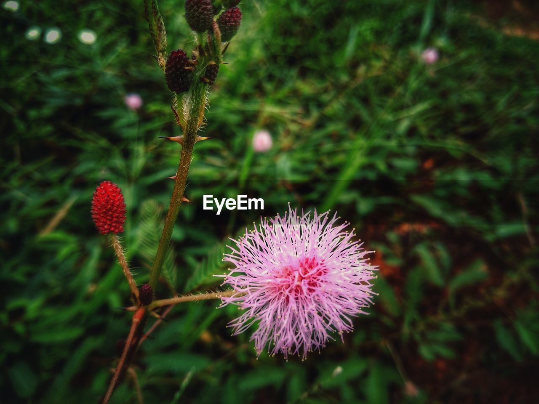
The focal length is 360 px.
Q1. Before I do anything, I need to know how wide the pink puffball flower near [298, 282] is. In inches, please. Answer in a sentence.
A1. The width across the pink puffball flower near [298, 282] works out to 0.9 inches.

